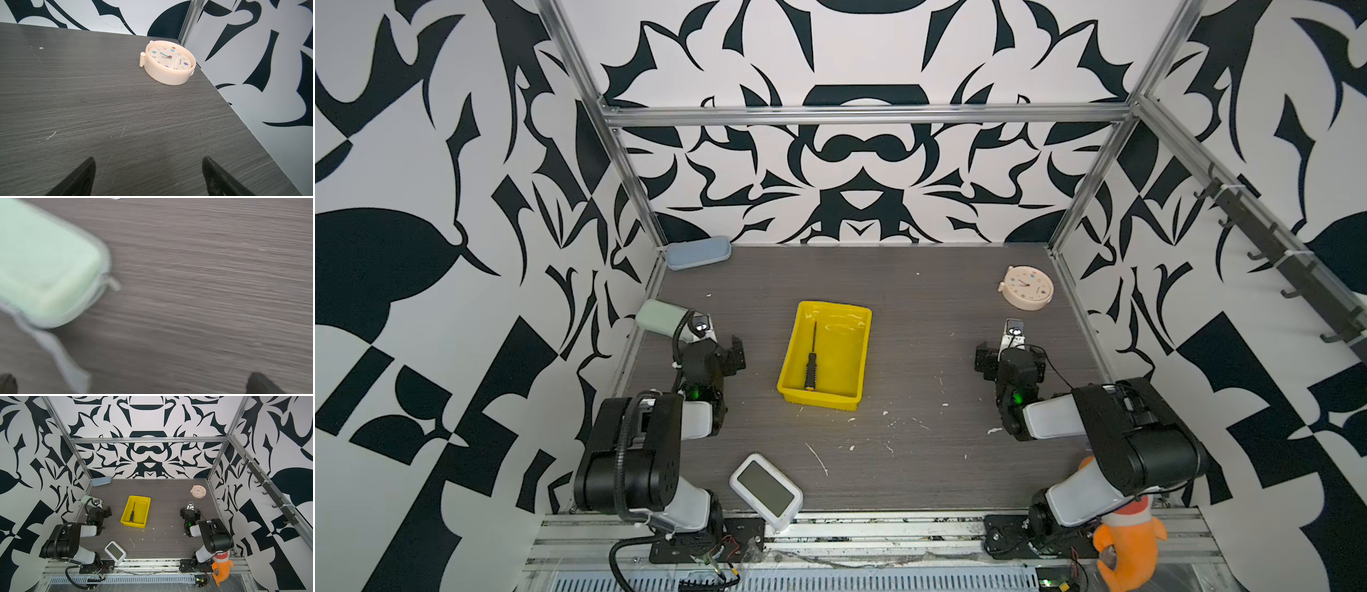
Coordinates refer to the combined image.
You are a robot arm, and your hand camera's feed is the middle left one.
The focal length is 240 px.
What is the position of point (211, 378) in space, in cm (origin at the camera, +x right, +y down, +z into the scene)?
(3.4, 4.8, 17.2)

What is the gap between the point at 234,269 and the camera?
21.6 cm

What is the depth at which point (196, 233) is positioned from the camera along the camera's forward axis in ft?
0.769

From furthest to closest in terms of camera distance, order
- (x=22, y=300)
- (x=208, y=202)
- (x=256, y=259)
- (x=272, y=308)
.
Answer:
(x=208, y=202)
(x=256, y=259)
(x=272, y=308)
(x=22, y=300)

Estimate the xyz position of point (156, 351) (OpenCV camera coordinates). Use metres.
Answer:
(-0.002, 0.035, 0.177)

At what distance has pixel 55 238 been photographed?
0.172m

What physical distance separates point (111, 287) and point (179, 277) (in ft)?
0.192

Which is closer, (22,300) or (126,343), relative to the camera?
(22,300)

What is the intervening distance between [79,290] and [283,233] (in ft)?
0.652

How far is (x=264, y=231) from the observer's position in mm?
240

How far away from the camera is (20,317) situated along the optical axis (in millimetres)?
150

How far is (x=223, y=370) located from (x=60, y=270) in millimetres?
126

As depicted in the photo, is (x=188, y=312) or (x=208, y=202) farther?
(x=208, y=202)

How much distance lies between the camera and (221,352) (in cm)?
18.0

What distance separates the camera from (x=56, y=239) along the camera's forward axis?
6.75 inches

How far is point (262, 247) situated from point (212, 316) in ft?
0.287

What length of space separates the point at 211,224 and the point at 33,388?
0.663 ft

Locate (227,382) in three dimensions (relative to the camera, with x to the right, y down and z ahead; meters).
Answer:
(0.044, 0.050, 0.172)

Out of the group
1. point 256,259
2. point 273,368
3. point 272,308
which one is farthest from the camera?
point 256,259

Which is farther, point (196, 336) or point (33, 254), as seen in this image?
point (196, 336)

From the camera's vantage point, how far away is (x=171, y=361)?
174mm

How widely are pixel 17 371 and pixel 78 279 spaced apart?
2.85 inches

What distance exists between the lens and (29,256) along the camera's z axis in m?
0.159
